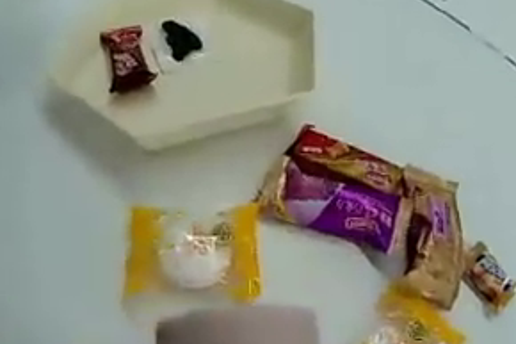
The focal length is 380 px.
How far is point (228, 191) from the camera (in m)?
0.224
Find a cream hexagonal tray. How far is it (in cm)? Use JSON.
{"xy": [251, 70], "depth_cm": 28.6}
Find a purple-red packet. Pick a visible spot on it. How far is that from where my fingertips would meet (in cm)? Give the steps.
Where the fingertips would meet: pixel (268, 340), depth ~ 12.8 cm
Purple-red packet: pixel (354, 212), depth ~ 20.0 cm
Forward = object depth - fingertip depth = 20.0 - 12.8 = 7.2 cm
Right of the fingertips ~ 5.4 cm
Down from the fingertips ~ -4.1 cm
Straight-line distance = sqrt(forward**2 + right**2 + down**2) = sqrt(7.2**2 + 5.4**2 + (-4.1)**2) = 9.9 cm
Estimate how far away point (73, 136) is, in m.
0.249
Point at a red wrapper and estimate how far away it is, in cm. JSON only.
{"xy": [121, 43], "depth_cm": 28.6}
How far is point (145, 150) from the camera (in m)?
0.242
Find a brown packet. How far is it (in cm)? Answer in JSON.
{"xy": [433, 271], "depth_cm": 17.9}
